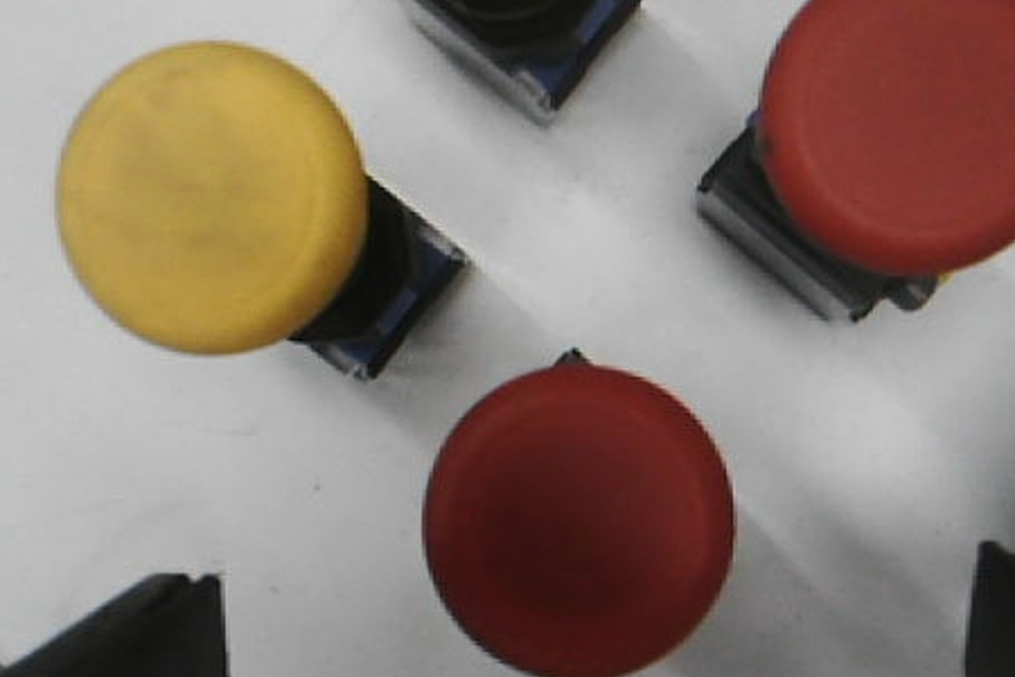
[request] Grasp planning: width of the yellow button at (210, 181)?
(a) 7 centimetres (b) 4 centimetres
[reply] b
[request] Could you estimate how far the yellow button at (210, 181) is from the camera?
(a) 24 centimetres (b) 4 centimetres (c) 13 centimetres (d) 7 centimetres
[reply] c
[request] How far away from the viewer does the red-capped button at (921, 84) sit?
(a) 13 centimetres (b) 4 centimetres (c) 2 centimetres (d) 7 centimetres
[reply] a
